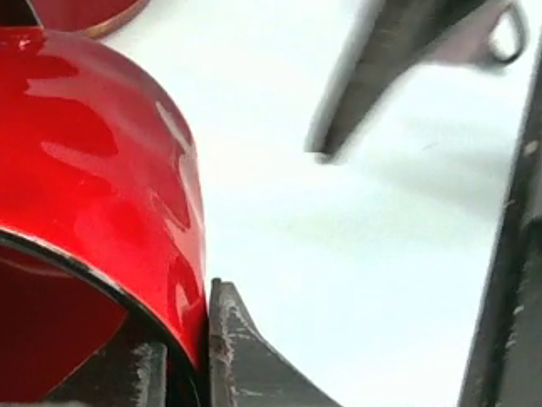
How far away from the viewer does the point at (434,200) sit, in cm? about 62.4 cm
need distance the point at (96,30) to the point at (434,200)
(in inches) about 14.7 in
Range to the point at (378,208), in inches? about 24.0 in
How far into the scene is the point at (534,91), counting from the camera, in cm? about 72.0 cm
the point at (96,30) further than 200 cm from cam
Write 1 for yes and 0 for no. 0
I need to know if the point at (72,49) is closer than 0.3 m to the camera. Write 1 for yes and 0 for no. 1
